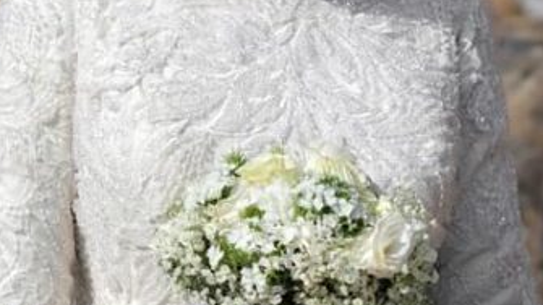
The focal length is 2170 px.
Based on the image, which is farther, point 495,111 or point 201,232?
point 495,111

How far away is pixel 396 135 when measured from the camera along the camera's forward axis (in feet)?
11.0

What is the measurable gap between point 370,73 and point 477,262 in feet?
1.11

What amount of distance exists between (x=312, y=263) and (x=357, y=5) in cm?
82

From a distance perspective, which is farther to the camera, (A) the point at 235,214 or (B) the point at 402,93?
(B) the point at 402,93

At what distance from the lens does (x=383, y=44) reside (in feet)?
11.3

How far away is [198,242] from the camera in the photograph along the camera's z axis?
9.27 ft

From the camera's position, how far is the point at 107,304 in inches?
131

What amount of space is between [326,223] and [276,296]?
0.12 meters

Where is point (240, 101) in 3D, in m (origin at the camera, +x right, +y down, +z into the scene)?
(-0.05, -0.08, 3.29)

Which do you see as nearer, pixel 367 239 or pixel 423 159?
pixel 367 239

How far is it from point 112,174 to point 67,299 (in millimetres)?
202

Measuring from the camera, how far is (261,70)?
3.33 metres

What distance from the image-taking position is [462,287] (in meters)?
3.39

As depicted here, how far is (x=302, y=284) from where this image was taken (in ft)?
9.18

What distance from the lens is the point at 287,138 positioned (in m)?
3.27

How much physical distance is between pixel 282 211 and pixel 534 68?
364 cm

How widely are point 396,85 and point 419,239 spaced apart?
62cm

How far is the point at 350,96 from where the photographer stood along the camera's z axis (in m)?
3.36

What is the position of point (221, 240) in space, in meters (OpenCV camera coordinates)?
(-0.06, 0.11, 2.80)

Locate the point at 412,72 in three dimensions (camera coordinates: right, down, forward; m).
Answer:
(0.22, -0.13, 3.42)
